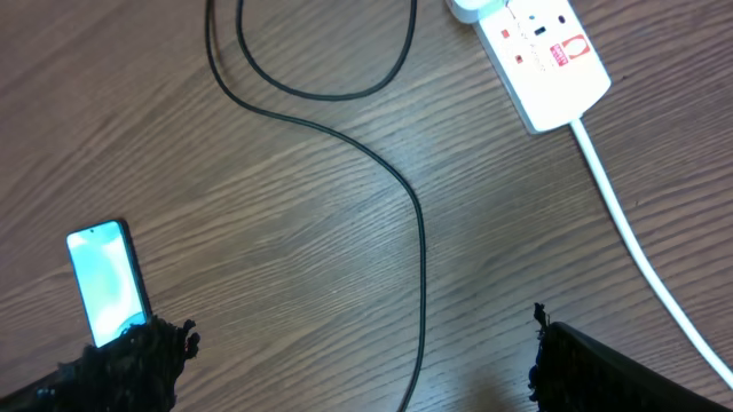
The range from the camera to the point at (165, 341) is 0.087m.
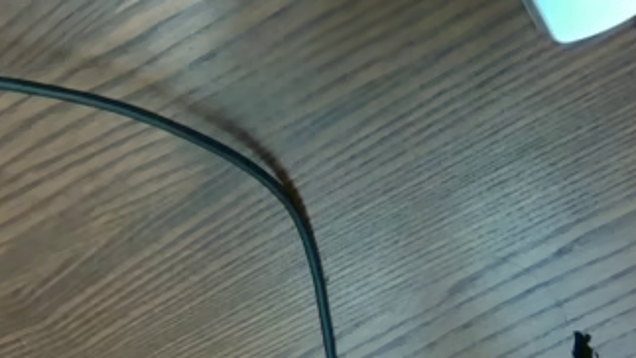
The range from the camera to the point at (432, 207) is 0.258m.
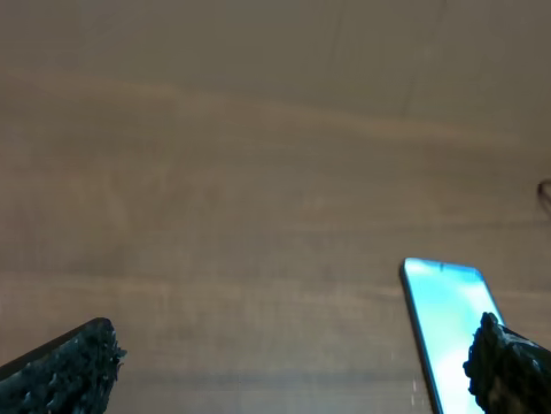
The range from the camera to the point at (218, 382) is 0.225m.
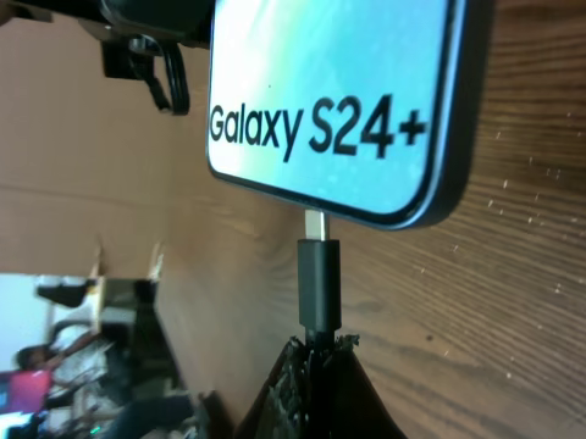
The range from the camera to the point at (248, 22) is 0.087m.
